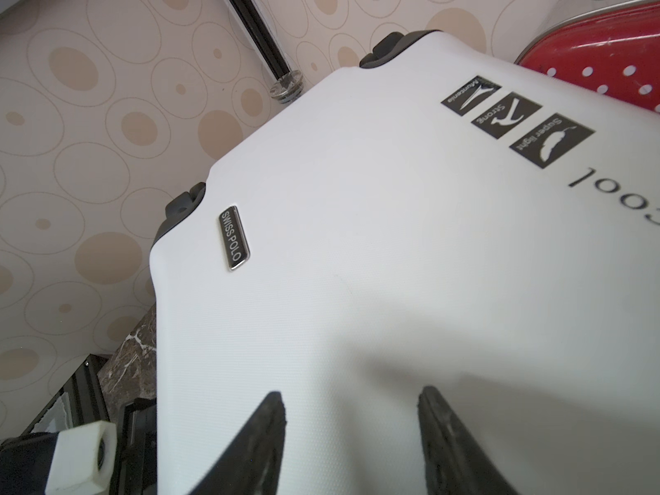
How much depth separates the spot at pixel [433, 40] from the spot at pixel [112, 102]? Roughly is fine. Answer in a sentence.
My estimate is 313 millimeters.
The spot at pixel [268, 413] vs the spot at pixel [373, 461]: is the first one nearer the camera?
yes
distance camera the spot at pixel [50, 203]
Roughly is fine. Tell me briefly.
Estimated at 523 millimeters.
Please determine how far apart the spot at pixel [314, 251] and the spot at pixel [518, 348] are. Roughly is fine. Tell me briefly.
About 104 millimeters apart.
